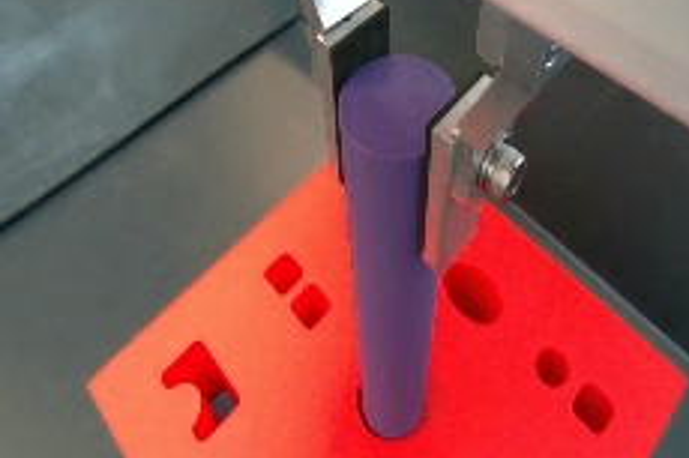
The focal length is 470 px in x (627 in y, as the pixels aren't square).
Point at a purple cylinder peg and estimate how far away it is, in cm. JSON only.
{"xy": [387, 109], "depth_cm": 12.4}
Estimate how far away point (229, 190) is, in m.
0.365
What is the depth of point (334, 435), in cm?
23.3
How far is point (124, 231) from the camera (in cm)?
34.9
